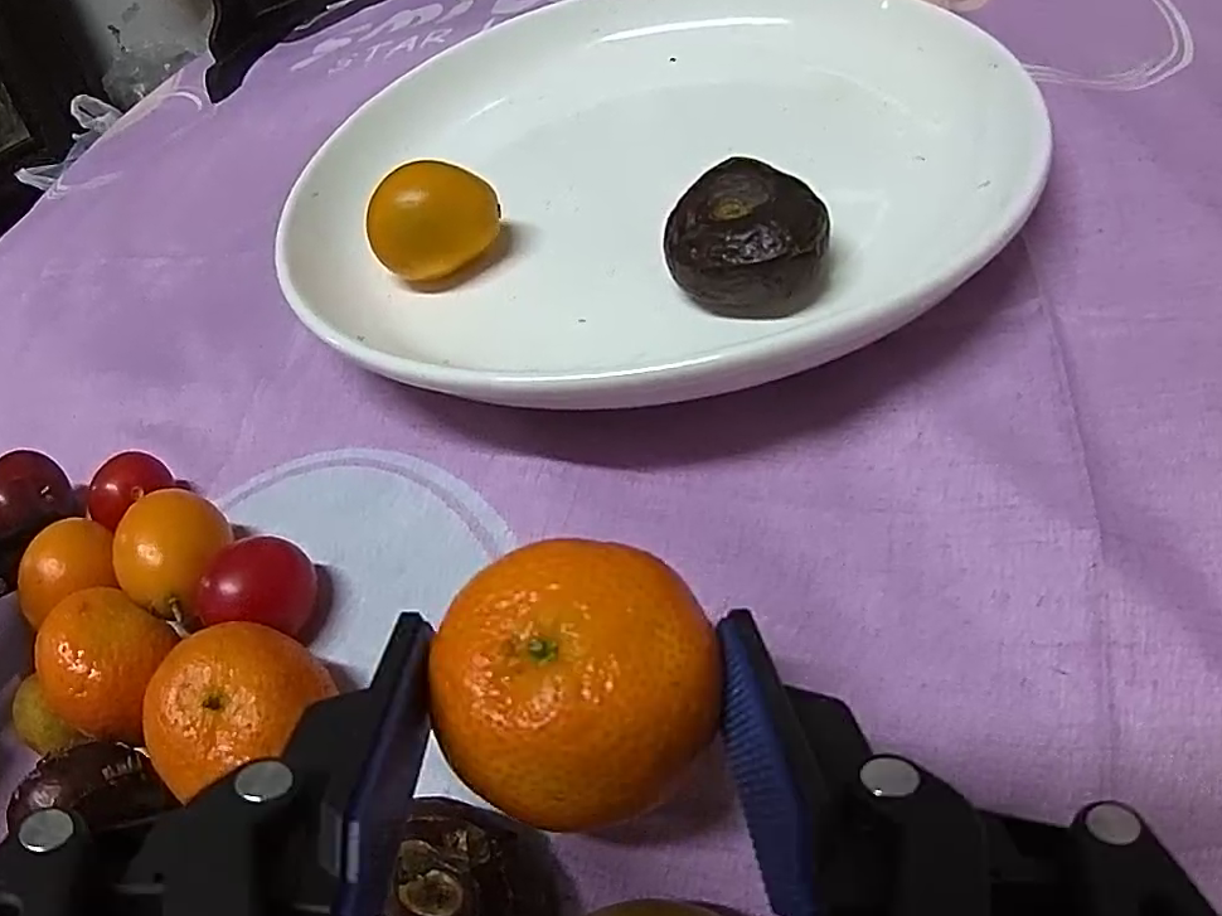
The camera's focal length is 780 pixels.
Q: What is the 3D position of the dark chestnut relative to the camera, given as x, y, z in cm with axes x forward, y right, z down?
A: (11.1, -2.1, 7.9)
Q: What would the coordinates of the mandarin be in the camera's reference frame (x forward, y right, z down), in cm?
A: (9.7, -0.1, 3.2)
